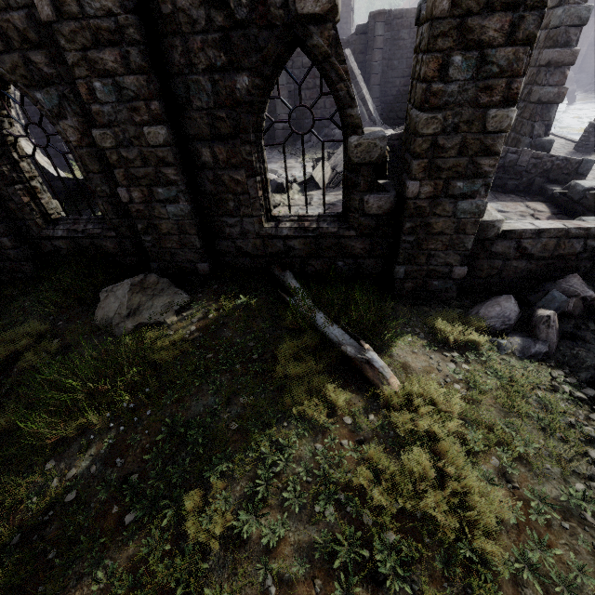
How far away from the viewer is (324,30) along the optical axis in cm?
422

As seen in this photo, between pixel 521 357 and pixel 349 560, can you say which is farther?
pixel 521 357

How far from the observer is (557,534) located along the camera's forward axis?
9.96 ft

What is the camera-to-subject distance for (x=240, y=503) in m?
3.27

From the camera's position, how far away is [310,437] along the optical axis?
3.78 meters

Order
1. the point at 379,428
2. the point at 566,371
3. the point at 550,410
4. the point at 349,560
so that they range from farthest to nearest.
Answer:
the point at 566,371
the point at 550,410
the point at 379,428
the point at 349,560

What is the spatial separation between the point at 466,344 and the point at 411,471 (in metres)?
2.86

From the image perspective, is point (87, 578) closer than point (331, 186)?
Yes

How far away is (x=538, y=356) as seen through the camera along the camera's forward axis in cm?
502

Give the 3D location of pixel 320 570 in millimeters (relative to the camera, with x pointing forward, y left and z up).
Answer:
(2793, -214, -2562)

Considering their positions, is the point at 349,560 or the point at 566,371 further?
the point at 566,371

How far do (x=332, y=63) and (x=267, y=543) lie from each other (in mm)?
6201

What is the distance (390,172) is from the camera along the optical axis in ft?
31.4

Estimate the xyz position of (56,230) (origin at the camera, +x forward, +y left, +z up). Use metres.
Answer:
(6.99, 5.67, 1.58)

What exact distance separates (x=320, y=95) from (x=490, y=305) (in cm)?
493

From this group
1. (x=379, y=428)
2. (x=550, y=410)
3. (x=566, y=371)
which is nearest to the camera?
(x=379, y=428)

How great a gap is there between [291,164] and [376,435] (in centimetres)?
1359

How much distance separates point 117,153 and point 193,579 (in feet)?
20.3

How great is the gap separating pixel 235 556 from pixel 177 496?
92 cm

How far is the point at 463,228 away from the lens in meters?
5.38

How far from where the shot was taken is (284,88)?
16094 mm

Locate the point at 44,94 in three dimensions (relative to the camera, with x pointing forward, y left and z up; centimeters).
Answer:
(517, 440, 353)

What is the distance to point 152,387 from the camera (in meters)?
4.52
